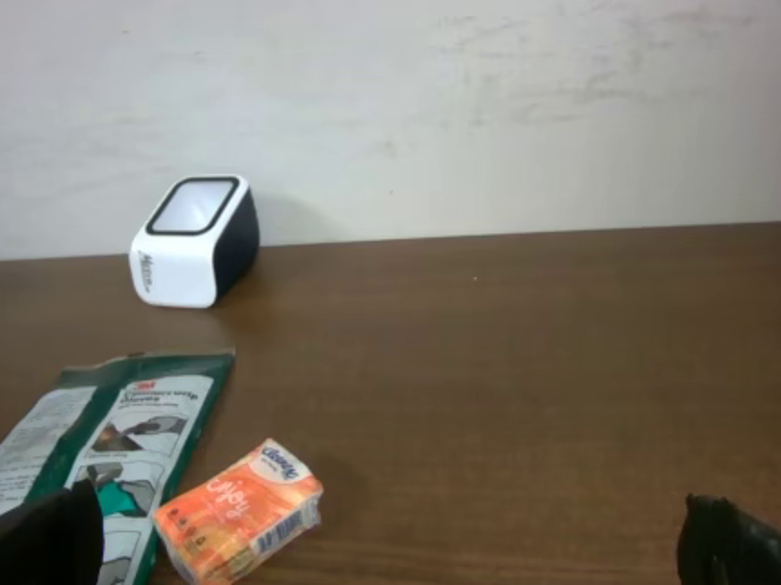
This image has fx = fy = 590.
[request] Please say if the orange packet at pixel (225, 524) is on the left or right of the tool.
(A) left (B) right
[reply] A
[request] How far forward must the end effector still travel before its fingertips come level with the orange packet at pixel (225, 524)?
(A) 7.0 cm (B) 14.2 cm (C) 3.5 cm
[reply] B
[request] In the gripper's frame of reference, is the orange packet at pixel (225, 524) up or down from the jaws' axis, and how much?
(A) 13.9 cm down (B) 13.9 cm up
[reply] A
